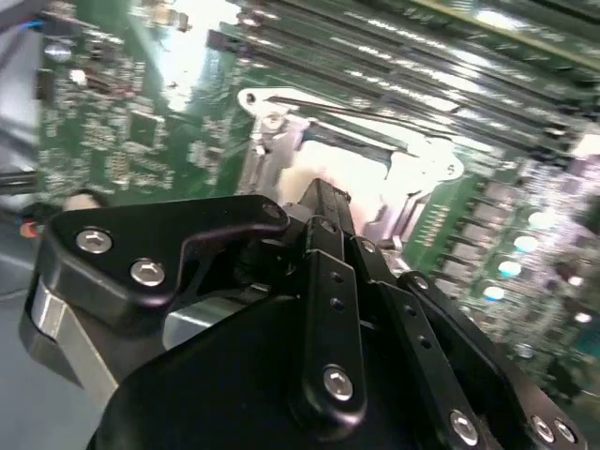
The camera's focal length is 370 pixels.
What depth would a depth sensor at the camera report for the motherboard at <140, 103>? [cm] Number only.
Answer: 17.0
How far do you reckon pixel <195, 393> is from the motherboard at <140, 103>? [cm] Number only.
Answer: 14.9
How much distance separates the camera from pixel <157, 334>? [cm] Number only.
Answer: 7.3
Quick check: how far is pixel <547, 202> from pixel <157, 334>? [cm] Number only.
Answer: 17.6
